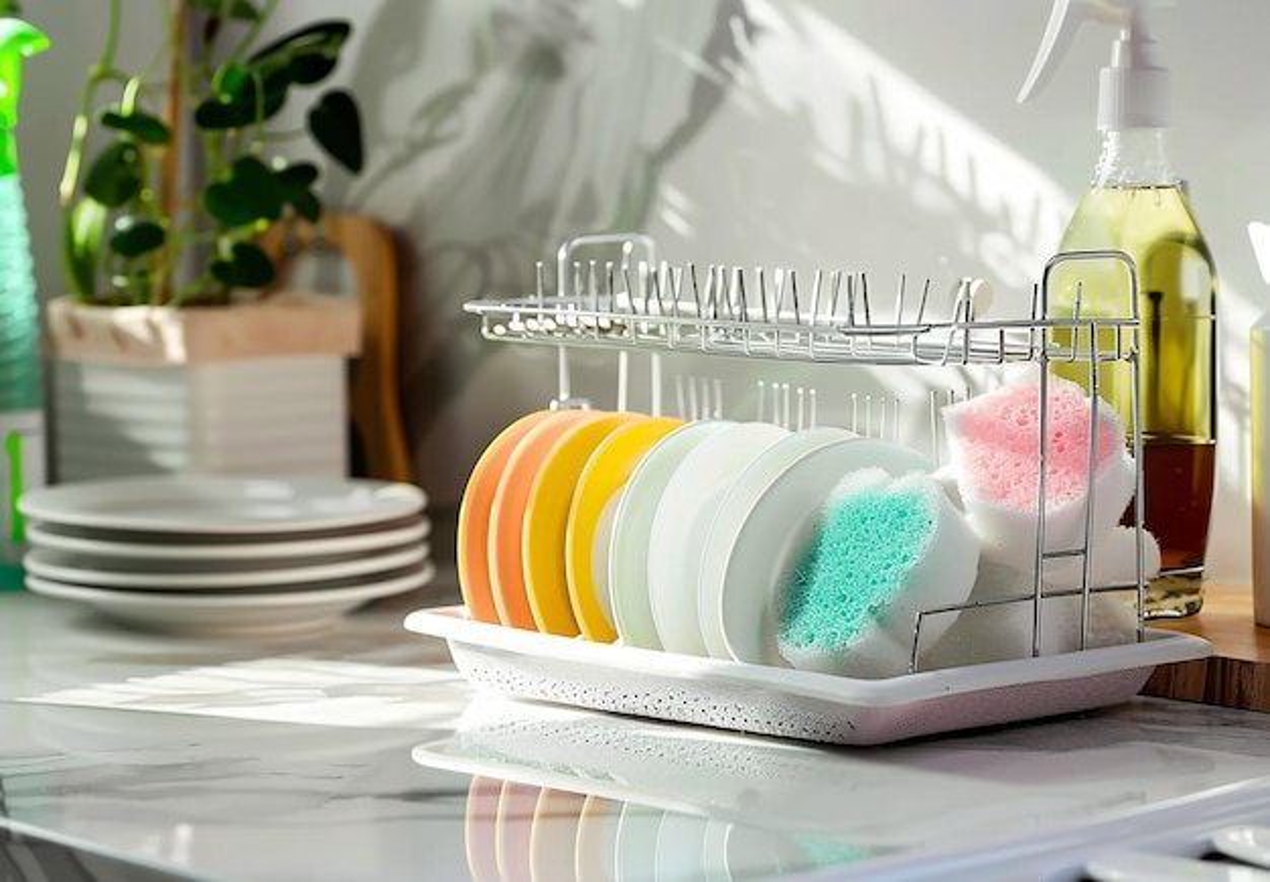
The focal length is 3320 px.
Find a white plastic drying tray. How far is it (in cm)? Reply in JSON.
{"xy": [790, 686], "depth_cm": 162.6}
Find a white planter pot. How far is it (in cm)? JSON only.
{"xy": [201, 390], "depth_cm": 237.7}
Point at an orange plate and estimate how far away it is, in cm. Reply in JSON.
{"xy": [516, 516], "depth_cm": 181.6}
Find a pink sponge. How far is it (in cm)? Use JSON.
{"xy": [1017, 467], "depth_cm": 167.6}
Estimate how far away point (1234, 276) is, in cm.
191.4
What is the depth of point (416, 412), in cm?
258.4
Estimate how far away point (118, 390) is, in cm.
243.4
